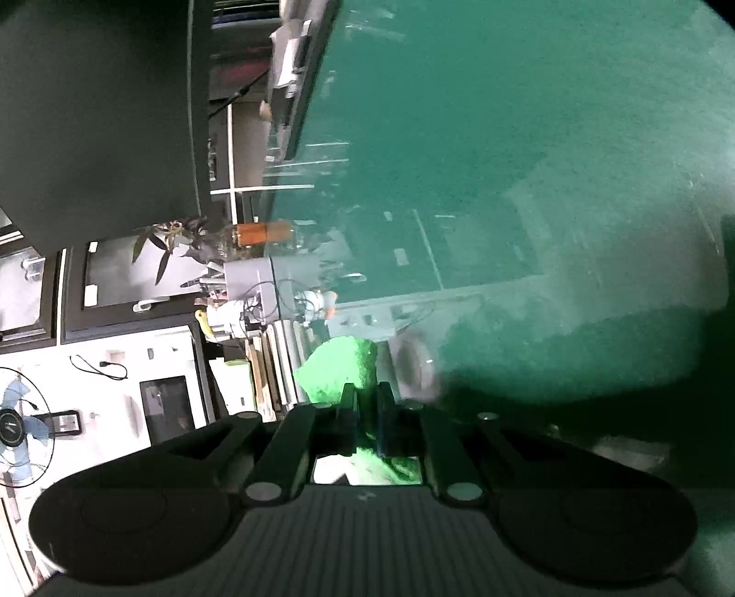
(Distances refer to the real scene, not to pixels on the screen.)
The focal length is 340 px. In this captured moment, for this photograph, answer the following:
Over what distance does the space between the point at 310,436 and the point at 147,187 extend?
0.451m

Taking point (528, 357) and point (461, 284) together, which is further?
point (461, 284)

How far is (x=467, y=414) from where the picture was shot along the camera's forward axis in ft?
0.470

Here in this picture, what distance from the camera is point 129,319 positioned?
41.11 inches

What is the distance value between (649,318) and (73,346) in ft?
4.915

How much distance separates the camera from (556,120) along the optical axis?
79mm

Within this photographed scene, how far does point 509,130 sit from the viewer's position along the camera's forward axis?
97mm

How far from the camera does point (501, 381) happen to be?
12.2cm

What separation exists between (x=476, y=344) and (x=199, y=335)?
3.438ft

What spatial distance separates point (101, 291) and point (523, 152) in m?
1.481

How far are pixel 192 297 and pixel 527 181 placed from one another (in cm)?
123.0

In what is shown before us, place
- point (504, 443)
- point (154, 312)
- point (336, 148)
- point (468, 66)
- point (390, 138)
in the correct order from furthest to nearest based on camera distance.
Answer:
1. point (154, 312)
2. point (336, 148)
3. point (390, 138)
4. point (468, 66)
5. point (504, 443)

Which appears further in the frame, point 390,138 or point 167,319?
point 167,319

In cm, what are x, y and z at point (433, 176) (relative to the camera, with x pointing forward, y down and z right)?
(14.3, -6.1, 3.1)

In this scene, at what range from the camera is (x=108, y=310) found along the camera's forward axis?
3.375 ft

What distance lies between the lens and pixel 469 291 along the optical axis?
0.133m

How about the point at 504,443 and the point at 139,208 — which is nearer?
the point at 504,443

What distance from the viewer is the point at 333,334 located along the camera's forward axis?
1.019 feet

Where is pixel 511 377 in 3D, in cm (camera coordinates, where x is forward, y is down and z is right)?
(11.7, 2.4, 5.4)

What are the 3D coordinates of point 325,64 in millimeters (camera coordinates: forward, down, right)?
(239, -215, -33)

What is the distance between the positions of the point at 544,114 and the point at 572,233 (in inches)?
1.52

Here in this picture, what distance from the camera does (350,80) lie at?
0.203 meters

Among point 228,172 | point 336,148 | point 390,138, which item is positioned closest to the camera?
point 390,138
